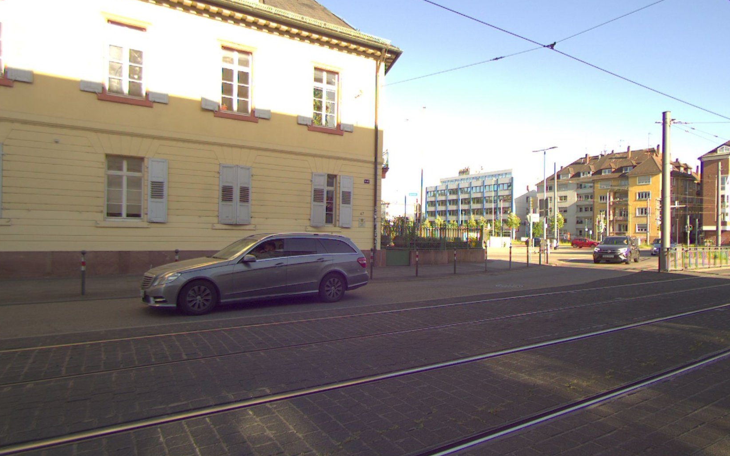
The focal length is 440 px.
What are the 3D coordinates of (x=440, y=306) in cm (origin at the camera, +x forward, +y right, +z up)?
(816, 142, -143)

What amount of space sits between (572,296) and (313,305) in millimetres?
5831

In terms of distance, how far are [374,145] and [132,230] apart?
9697mm

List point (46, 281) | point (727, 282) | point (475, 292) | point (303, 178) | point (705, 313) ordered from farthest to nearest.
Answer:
point (303, 178), point (727, 282), point (46, 281), point (475, 292), point (705, 313)

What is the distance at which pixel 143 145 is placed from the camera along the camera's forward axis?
46.6ft

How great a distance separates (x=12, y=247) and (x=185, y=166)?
17.2 ft

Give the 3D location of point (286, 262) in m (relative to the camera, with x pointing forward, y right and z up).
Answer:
(9.10, -1.64, -0.69)

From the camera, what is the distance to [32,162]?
12.8m

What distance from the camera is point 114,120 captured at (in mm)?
13782

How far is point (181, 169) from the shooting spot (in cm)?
1479

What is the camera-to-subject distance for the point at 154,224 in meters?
14.4

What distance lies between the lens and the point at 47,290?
1024 centimetres

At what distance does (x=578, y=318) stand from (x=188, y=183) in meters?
12.6

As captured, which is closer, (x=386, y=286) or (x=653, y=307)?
(x=653, y=307)

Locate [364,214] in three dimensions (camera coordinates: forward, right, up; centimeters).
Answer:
(1841, -1, 54)

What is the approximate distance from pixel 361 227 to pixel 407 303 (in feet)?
31.9

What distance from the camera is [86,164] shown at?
44.1 ft

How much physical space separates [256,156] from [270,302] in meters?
8.23

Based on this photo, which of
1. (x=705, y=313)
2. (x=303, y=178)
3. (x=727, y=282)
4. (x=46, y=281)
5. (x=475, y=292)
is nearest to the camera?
(x=705, y=313)

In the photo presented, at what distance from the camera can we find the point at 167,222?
47.9 ft

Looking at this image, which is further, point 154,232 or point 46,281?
point 154,232

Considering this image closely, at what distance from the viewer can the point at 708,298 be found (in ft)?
31.3

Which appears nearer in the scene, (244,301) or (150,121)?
(244,301)
